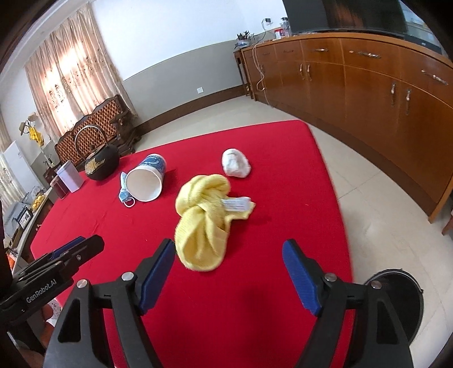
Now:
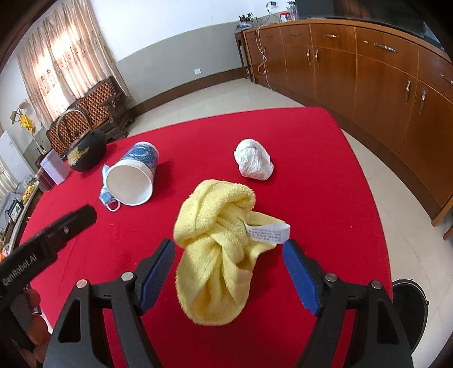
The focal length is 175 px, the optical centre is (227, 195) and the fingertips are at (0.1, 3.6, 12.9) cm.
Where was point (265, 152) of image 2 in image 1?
[244, 157]
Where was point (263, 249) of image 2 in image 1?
[235, 217]
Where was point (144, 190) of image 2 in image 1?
[154, 190]
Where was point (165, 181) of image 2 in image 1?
[171, 183]
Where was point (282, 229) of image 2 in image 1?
[244, 200]
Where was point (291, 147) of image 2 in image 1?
[266, 153]
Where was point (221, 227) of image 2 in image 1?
[205, 200]
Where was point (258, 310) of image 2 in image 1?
[233, 264]
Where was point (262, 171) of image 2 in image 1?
[240, 171]
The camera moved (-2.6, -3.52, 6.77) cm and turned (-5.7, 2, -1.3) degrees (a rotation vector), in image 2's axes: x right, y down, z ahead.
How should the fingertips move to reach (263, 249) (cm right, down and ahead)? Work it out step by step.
Match in image 1: (235, 217)
Lens distortion: small
Corrected for the turn = (235, 217) rotated by (5.7, -2, 1.3) degrees = (229, 200)
Disparity in y = 200 - 249 = -49 px
Pixels from centre = 200 - 195 = 5 px
Depth = (focal length * move down - pixels from centre * move ahead) / disparity = (175 * (-3.52) - 5 * 6.77) / (-49) = (-616 - 33.85) / (-49) = -649.85 / (-49) = 13.3 cm
Right of the camera ~ 2.8 cm
Down from the camera ~ 4.4 cm
Offset = (right, down, depth) - fingertips = (2.8, 4.4, 13.3) - (0.1, 3.6, 12.9) = (2.7, 0.8, 0.4) cm
Between the fingers? maybe
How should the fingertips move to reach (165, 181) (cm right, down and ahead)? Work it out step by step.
Match in image 1: (171, 183)
Lens distortion: small
Corrected for the turn = (171, 183) rotated by (5.7, -2, 1.3) degrees = (164, 164)
Disparity in y = 164 - 181 = -17 px
Pixels from centre = 164 - 195 = -31 px
Depth = (focal length * move down - pixels from centre * move ahead) / disparity = (175 * (-3.52) - (-31) * 6.77) / (-17) = (-616 - (-209.87)) / (-17) = -406.13 / (-17) = 23.9 cm
Right of the camera ~ -9.0 cm
Down from the camera ~ -1.9 cm
Offset = (right, down, depth) - fingertips = (-9.0, -1.9, 23.9) - (0.1, 3.6, 12.9) = (-9.1, -5.5, 11.0) cm
Between the fingers? no
